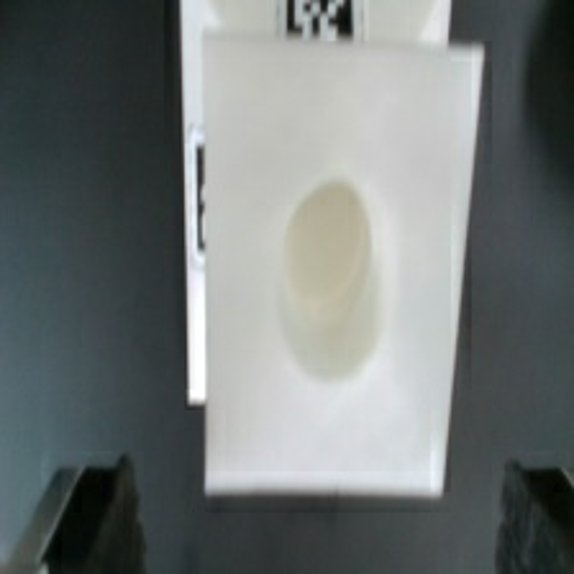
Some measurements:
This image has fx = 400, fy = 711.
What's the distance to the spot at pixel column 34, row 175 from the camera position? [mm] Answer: ~142 millimetres
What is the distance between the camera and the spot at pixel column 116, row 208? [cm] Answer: ~14.6 centimetres
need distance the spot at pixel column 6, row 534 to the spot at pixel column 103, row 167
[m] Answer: ~0.096 metres
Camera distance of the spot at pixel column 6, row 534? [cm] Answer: ~16.4 centimetres
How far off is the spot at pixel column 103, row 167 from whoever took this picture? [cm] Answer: ~14.3 centimetres
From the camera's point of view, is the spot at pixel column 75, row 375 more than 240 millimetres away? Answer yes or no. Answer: no
